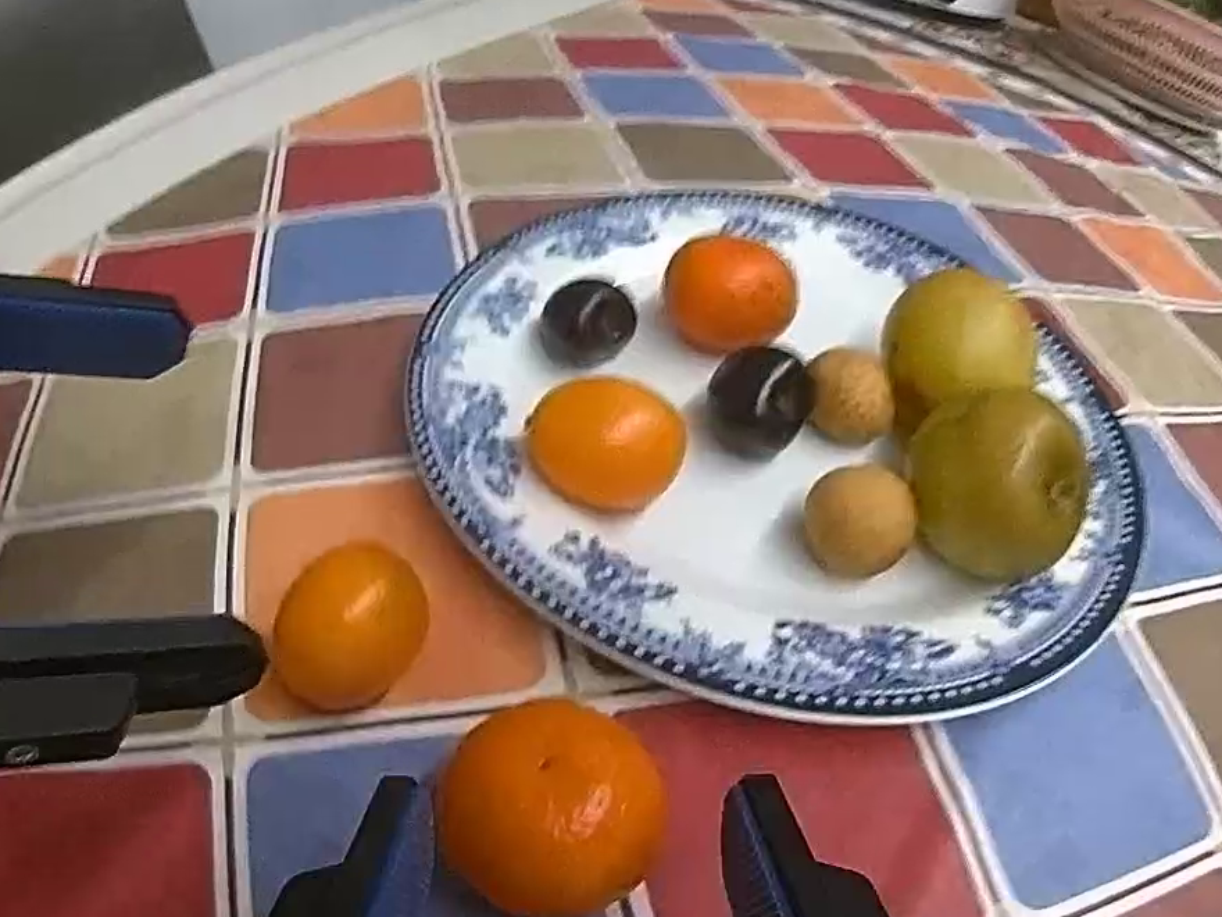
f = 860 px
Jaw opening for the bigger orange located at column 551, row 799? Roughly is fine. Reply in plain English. The physical width of the bigger orange located at column 551, row 799 comes out to 4cm.
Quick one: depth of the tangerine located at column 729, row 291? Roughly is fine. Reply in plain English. Along the camera's viewing axis, the tangerine located at column 729, row 291 is 23cm out.
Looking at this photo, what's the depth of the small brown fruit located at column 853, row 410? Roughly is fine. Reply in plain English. From the lens, the small brown fruit located at column 853, row 410 is about 22cm away.
